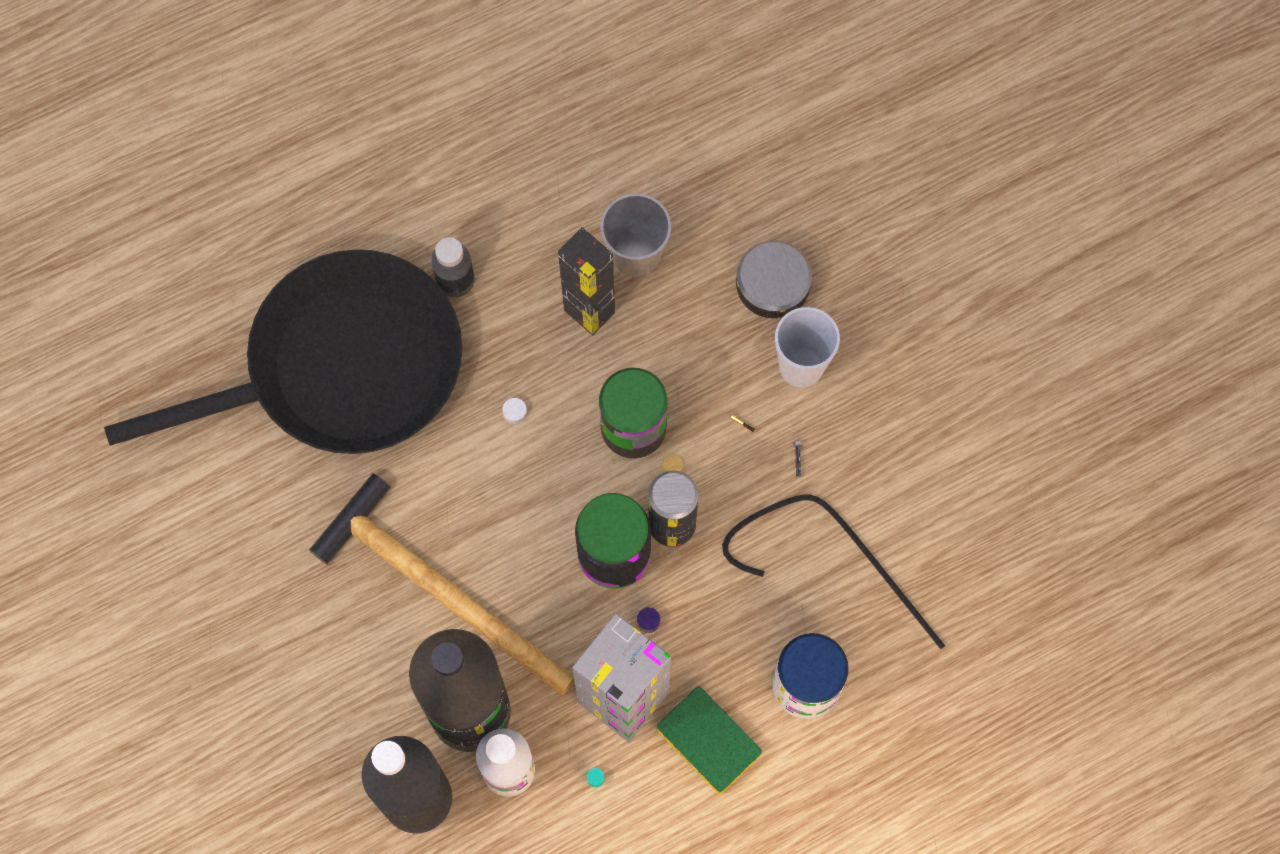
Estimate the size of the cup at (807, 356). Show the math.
True size ≈ 8.9 cm
Edge pixels: (807, 307), (807, 386)
Size in the image = 386 - 307 = 79 px
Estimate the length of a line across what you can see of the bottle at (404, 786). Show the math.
True size ≈ 7.3 cm
Edge pixels: (375, 804), (439, 765)
Size in the image = sqrt((439 - 375)^2 + (804 - 765)^2) = 75 px
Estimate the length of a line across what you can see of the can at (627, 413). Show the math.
True size ≈ 7.1 cm
Edge pixels: (600, 413), (666, 413)
Size in the image = 666 - 600 = 66 px
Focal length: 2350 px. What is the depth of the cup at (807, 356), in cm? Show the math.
Depth = focal length * true size / size in the image = 2350 * 8.9 / 79 = 264.7 cm
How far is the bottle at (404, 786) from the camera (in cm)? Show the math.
Depth = focal length * true size / size in the image = 2350 * 7.3 / 75 = 228.7 cm
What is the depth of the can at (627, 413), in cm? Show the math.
Depth = focal length * true size / size in the image = 2350 * 7.1 / 66 = 252.8 cm
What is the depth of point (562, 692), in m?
2.533
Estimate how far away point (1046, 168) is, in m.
2.725
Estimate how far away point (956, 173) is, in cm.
272.3
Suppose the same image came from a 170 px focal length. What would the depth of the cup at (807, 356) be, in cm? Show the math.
Depth = focal length * true size / size in the image = 170 * 8.9 / 79 = 19.2 cm
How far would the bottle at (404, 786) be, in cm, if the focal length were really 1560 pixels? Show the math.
Depth = focal length * true size / size in the image = 1560 * 7.3 / 75 = 151.8 cm
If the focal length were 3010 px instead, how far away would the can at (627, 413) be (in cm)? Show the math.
Depth = focal length * true size / size in the image = 3010 * 7.1 / 66 = 323.8 cm
